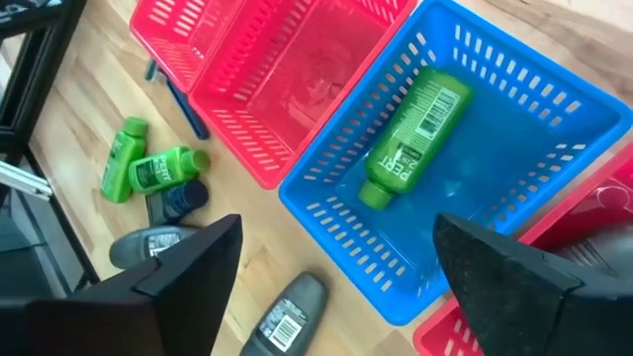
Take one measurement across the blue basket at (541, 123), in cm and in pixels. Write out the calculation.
True span ≈ 15.1 cm
Opposite edges: (322, 246), (539, 54)
Span in pixels = √((539 − 322)² + (246 − 54)²) = 290 px
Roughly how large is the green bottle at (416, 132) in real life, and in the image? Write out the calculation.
True span ≈ 9.7 cm
Opposite edges: (371, 207), (451, 76)
Span in pixels = √((451 − 371)² + (207 − 76)²) = 153 px
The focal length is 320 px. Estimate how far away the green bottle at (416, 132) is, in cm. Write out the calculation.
Depth = focal length × true span ÷ span in pixels = 320 × 9.7 ÷ 153 = 20.3 cm
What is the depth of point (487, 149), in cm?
20.8
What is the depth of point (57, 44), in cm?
44.8
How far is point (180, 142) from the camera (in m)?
0.35
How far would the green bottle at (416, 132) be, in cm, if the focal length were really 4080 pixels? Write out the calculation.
Depth = focal length × true span ÷ span in pixels = 4080 × 9.7 ÷ 153 = 258.7 cm
